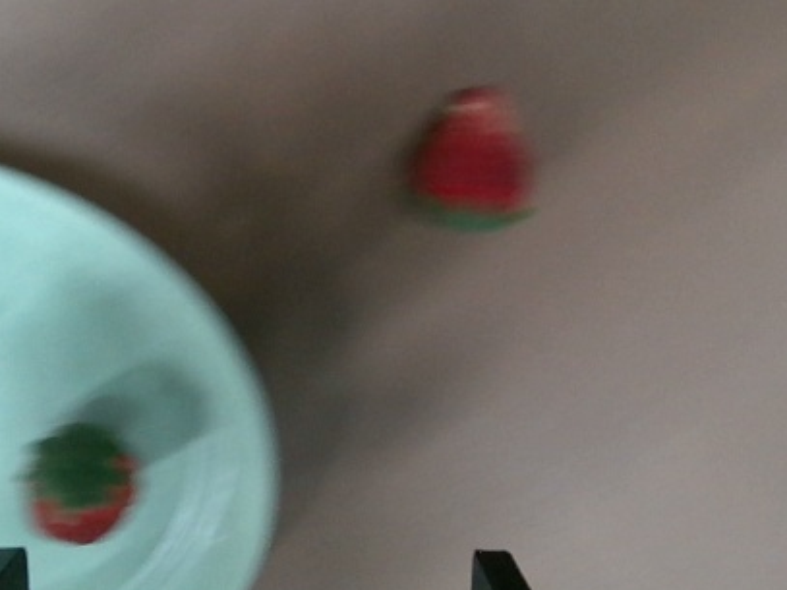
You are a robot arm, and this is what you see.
- plate position in the image: (182,393)
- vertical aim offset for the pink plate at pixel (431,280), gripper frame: not in view
